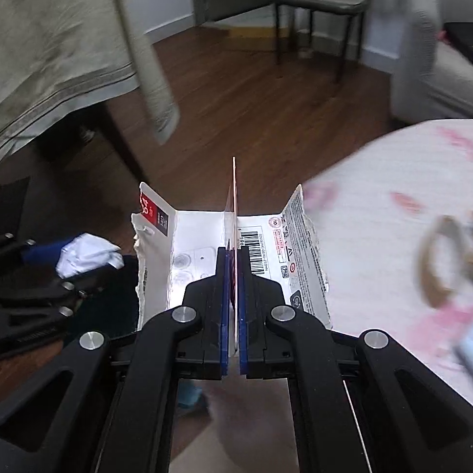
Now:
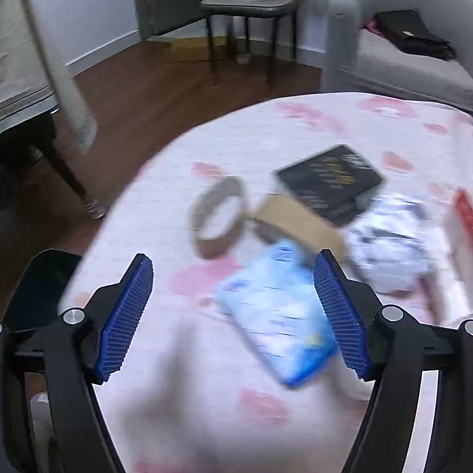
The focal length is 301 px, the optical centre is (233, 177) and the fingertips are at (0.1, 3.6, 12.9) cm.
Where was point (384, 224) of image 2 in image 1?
out of view
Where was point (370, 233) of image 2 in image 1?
out of view
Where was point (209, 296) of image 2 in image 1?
[442, 347]
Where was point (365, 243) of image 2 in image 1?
out of view
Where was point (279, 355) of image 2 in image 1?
out of view
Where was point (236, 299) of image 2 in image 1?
out of view
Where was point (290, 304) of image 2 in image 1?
out of view
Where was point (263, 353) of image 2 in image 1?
out of view
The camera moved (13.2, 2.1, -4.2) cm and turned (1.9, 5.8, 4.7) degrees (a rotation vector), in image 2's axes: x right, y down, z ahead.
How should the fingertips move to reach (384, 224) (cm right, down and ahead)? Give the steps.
Same point in image 1: out of view, so can't triangulate
Estimated depth ≈ 16.2 cm
Right of the camera ≈ 9.0 cm
Down from the camera ≈ 2.8 cm
From the fingertips = (right, down, depth) - fingertips = (9.0, 2.8, 16.2) - (0.1, 3.6, 12.9) = (8.9, -0.8, 3.3) cm
If I closed now, would that point be between the fingertips? no
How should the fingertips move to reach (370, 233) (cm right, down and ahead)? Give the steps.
Same point in image 1: out of view, so can't triangulate
Estimated depth ≈ 16.5 cm
Right of the camera ≈ 8.2 cm
Down from the camera ≈ 3.4 cm
From the fingertips = (right, down, depth) - fingertips = (8.2, 3.4, 16.5) - (0.1, 3.6, 12.9) = (8.1, -0.2, 3.6) cm
If I closed now, would that point be between the fingertips? no
